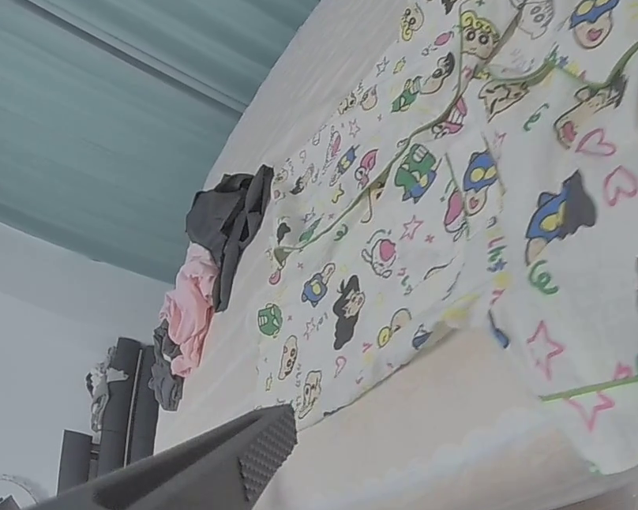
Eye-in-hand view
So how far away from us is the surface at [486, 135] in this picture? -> 259 millimetres
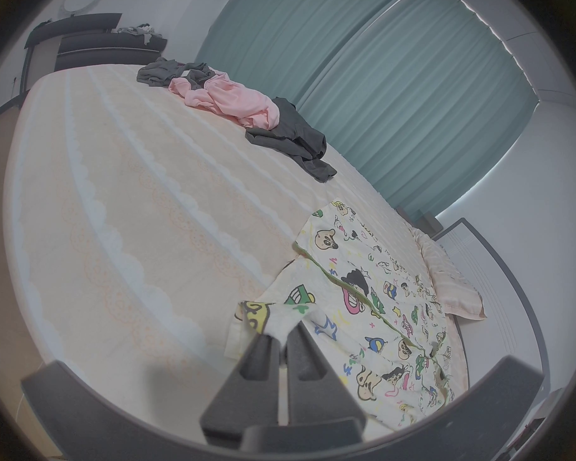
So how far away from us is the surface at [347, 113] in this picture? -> 1192 millimetres
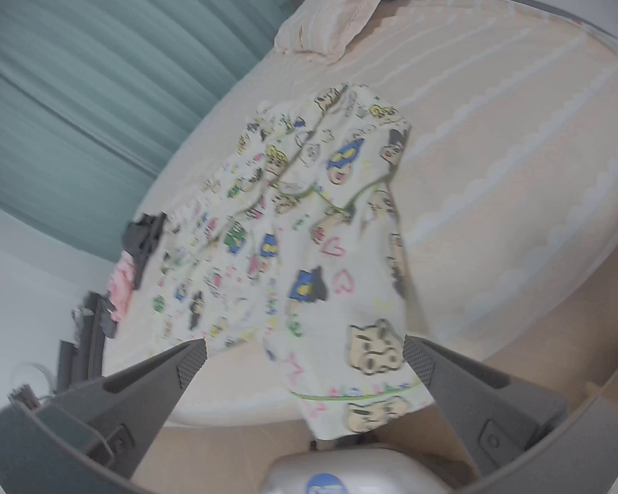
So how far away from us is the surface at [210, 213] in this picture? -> 390 millimetres
